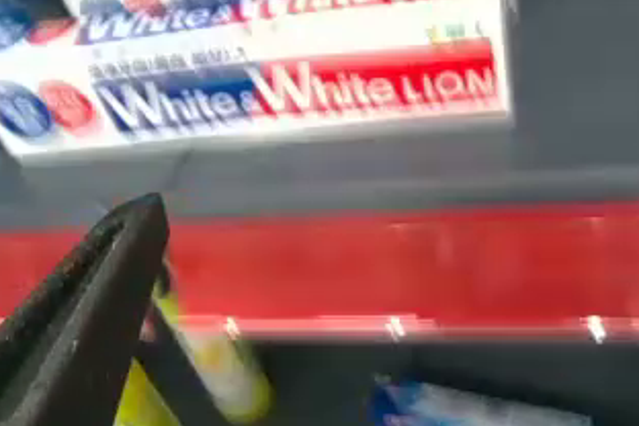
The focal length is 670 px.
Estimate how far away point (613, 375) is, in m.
0.578
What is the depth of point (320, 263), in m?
0.210
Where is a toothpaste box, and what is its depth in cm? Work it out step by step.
Location: (359, 48)
Edge pixels: (225, 5), (237, 138)
Apparent size = √((237 - 225)² + (138 - 5)²) = 134 px
Real size ≈ 4.7 cm
Distance from the camera = focal length · real size / apparent size = 670 · 4.7 / 134 = 23.5 cm
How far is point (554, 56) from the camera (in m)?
0.246
